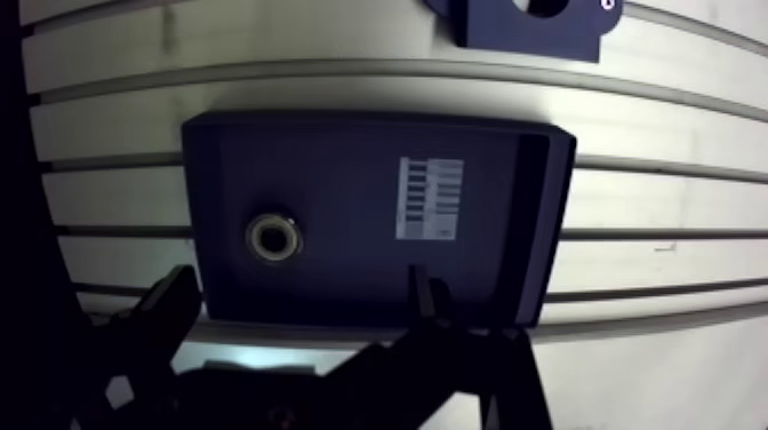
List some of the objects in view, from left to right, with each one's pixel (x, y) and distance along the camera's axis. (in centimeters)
1. dark blue plastic tray: [338, 174], 24.6 cm
2. dark blue plastic bracket: [565, 29], 19.4 cm

